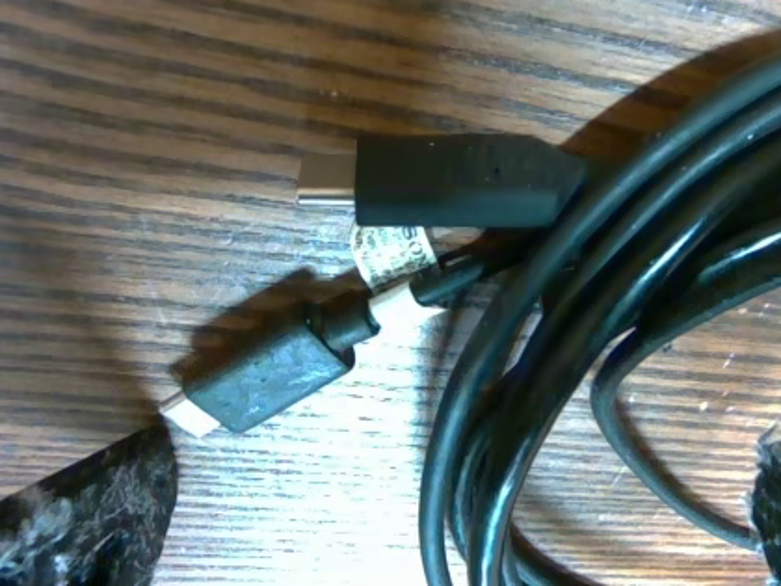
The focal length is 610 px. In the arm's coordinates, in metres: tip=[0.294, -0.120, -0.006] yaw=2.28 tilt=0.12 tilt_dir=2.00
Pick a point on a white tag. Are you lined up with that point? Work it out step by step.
White tag: pixel (391, 250)
Going straight down, the gripper lands at: (463, 466)
Gap right in the image: about -0.009 m
Gap up in the image: about 0.035 m
Image right, in the arm's axes = (cos(yaw), sin(yaw)) = (cos(2.28), sin(2.28)) = (-0.651, 0.759)
Image up, in the arm's axes = (-sin(yaw), cos(yaw)) = (-0.759, -0.651)
Move = gap right * image right + gap up * image up = -0.009 * (-0.651, 0.759) + 0.035 * (-0.759, -0.651) = (-0.021, -0.030) m
Goal = tip + move = (0.294, -0.120) + (-0.021, -0.030) = (0.273, -0.150) m
Distance to move = sqrt((-0.021)^2 + (-0.030)^2) = 0.037 m
Lined up (within 0.02 m)? 0.037 >= 0.02, so no
